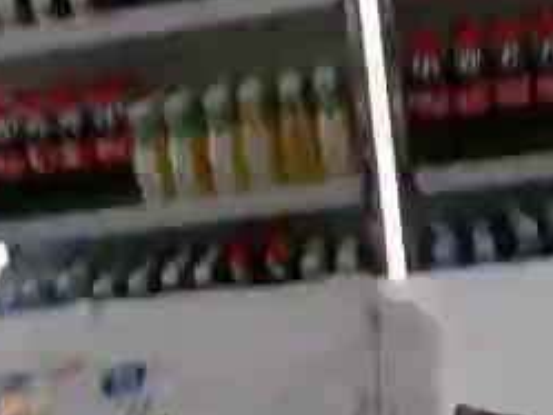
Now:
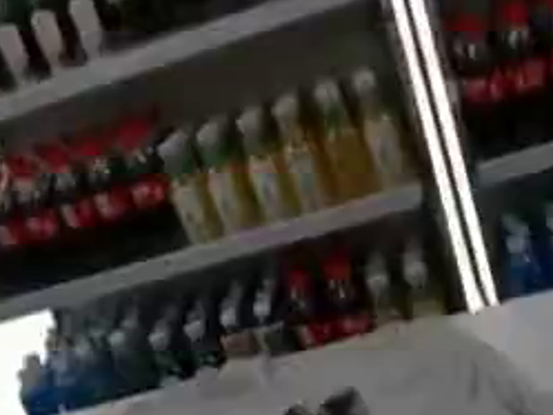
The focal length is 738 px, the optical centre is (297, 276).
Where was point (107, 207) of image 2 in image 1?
[72, 157]
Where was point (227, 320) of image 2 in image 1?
[168, 279]
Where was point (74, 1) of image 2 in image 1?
out of view
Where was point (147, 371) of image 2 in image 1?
hidden
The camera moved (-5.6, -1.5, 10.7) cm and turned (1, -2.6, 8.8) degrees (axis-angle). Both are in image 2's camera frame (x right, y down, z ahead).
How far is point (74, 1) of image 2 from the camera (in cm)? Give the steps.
Same point in image 1: out of view, so can't triangulate
Depth by eye ~ 125.7 cm
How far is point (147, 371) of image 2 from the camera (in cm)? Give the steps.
Same point in image 1: hidden, so can't triangulate
Depth by eye ~ 141.8 cm
